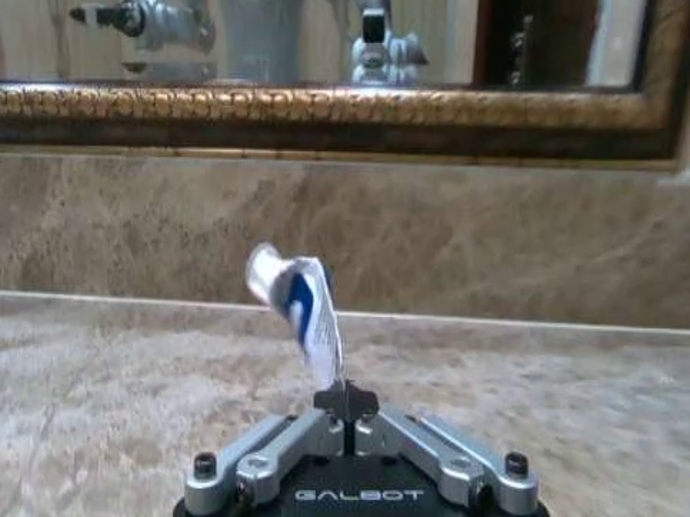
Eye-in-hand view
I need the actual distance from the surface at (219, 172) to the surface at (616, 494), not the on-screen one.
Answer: about 39.2 centimetres
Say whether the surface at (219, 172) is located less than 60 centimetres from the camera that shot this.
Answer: yes
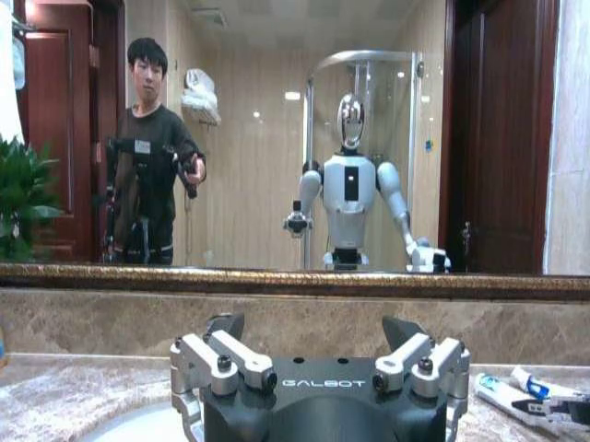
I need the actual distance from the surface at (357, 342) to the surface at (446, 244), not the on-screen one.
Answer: about 81.9 centimetres
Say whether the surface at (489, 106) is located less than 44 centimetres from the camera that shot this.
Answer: no
